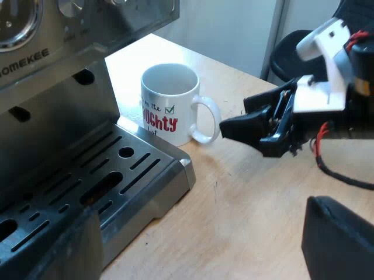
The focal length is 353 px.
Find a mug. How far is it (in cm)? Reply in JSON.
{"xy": [169, 105], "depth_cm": 46.2}
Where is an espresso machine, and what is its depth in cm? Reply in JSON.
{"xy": [53, 116], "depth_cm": 38.5}
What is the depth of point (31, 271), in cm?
7.7
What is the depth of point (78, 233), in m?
0.098
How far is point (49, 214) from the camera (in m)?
0.360
